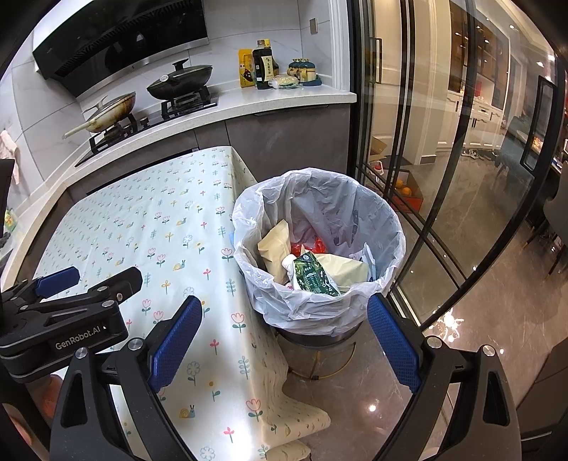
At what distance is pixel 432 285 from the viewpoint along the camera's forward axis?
2.222 feet

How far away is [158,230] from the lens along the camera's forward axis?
342 millimetres

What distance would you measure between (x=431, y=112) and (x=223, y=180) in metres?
0.602

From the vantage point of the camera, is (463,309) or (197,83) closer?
(197,83)

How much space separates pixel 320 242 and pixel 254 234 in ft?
0.620

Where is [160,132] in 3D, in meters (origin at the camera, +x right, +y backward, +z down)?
(-0.453, -0.635, -0.382)

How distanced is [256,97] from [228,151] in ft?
1.335

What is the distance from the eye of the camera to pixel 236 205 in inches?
13.20

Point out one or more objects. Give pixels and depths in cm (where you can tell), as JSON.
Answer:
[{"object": "clear plastic bag", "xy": [373, 227]}, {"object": "floor", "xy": [479, 337]}, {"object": "red scrap", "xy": [312, 245]}, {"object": "green carton", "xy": [314, 275], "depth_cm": 37.7}]

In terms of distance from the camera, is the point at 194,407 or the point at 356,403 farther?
the point at 356,403

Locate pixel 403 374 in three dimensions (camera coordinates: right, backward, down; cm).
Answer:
(4.7, -6.6, 5.4)

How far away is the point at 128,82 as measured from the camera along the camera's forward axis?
783mm

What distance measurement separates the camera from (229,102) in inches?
29.18

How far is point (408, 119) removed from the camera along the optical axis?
565mm

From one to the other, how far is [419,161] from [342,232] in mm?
414

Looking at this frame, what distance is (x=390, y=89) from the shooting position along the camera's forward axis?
0.587 metres

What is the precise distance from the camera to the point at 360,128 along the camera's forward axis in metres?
0.840

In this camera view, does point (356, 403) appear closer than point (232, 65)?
Yes
